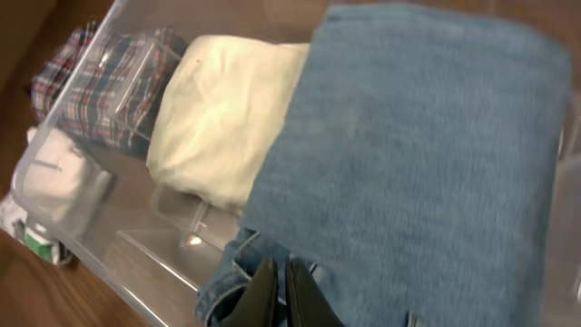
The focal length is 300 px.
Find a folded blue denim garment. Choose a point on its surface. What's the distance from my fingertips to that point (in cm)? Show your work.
Where the fingertips would meet: pixel (287, 270), depth ≈ 9.5 cm
Folded blue denim garment: pixel (426, 154), depth ≈ 17.1 cm
Forward = object depth - fingertip depth = 17.1 - 9.5 = 7.6 cm
Right of the fingertips ≈ 8.1 cm
Down from the fingertips ≈ -3.9 cm
Total distance = √(forward² + right² + down²) = √(7.6² + 8.1² + (-3.9)²) = 11.8 cm
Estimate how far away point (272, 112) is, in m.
0.27
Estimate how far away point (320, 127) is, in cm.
19.3
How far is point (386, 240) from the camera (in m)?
0.15
